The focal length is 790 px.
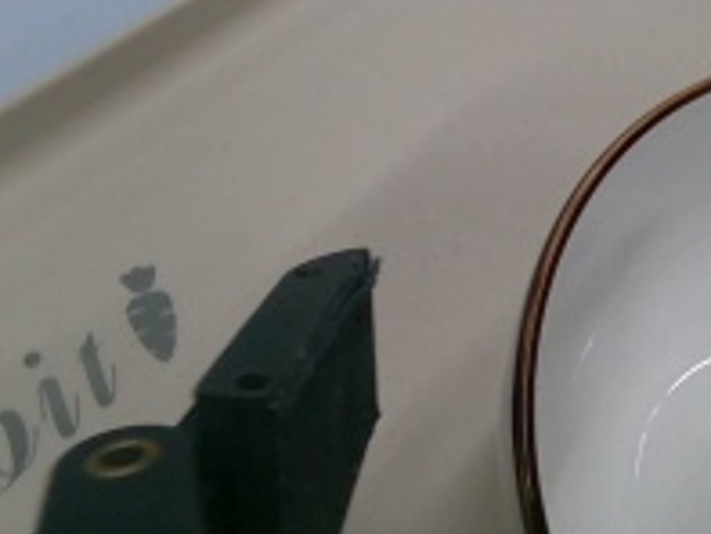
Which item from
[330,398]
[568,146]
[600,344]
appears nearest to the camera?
[330,398]

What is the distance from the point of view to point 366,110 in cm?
17.8

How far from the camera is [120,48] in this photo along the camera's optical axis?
172 mm

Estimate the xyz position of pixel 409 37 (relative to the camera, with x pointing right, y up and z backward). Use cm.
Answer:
(1.3, 5.5, -18.7)

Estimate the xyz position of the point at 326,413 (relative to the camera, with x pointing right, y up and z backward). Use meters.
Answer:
(-0.002, -0.014, -0.079)

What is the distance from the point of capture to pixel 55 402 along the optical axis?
0.15 metres

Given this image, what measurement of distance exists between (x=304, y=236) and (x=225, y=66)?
0.05 metres

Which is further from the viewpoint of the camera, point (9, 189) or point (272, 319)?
point (9, 189)

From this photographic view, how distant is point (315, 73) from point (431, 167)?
35 mm

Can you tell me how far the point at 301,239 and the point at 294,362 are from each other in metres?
0.09

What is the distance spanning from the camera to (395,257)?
16.3 centimetres

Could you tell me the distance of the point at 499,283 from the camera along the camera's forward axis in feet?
0.53

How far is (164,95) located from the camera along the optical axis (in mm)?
178

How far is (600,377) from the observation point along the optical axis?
0.15 meters

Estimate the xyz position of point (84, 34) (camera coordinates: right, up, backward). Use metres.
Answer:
(-0.059, 0.052, -0.188)

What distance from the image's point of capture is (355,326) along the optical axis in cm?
8.9

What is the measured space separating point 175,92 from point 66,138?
0.02 metres

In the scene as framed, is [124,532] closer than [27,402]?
Yes

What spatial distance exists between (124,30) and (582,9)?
0.352 ft

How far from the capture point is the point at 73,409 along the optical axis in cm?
15.0

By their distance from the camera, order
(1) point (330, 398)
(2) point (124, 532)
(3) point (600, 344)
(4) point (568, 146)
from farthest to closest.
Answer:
(4) point (568, 146) > (3) point (600, 344) > (1) point (330, 398) > (2) point (124, 532)

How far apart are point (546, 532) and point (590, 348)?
7.6cm
